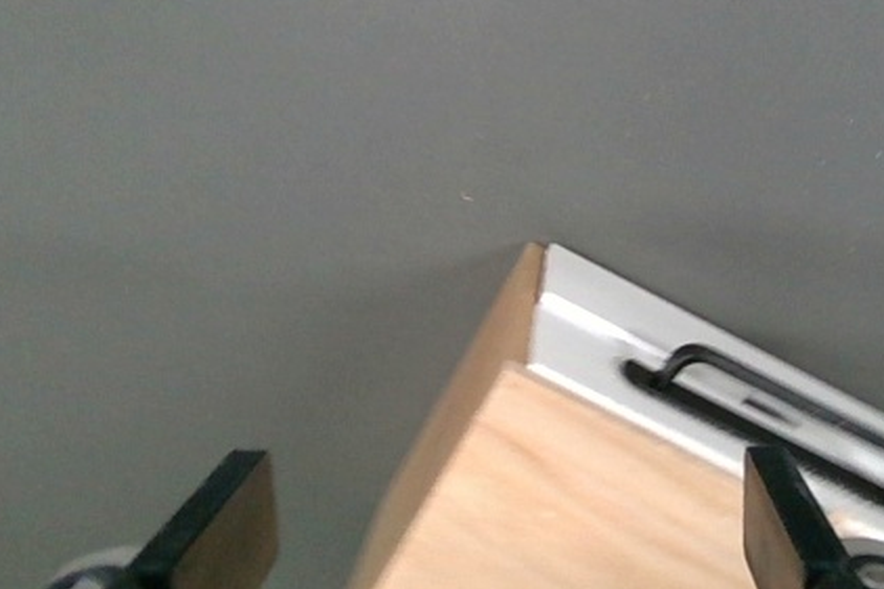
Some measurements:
Along the gripper's pointing direction, the handle located at (776, 418) lies ahead of the fingertips by 11.9 inches.
To line the gripper up with the handle located at (776, 418), it needs to move 5.3 inches to the right.
